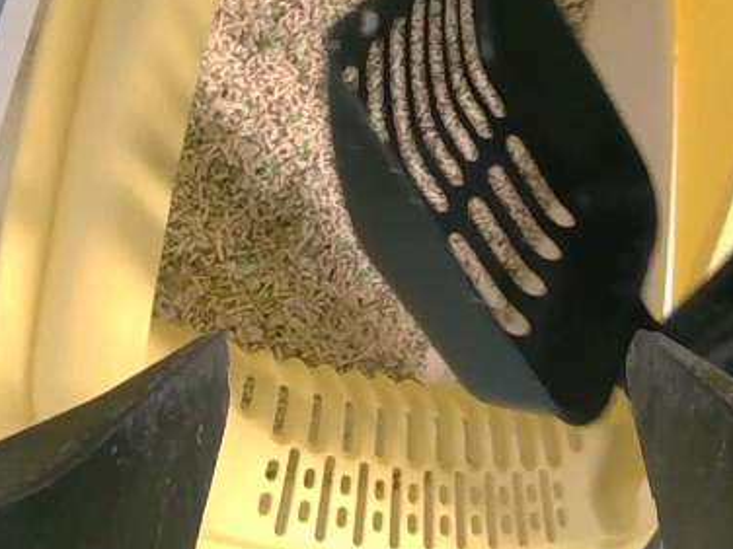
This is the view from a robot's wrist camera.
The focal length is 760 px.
From the camera's point of view, is the litter box at (98, 162) or the spot at (576, 470) farther away? Reply in plain English.

The spot at (576, 470) is the farther one.

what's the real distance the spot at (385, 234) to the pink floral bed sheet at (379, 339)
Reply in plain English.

I don't see any pink floral bed sheet in this image.

The spot at (234, 162) is it farther from camera than the spot at (346, 115)? Write 1 for yes and 0 for no.

1

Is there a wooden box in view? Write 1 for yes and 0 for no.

0

For the spot at (661, 8) and the spot at (457, 117), how much farther from the camera is the first? Reply in plain English.

Approximately 16.3 centimeters.

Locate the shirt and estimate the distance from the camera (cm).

I can't spot any shirt.

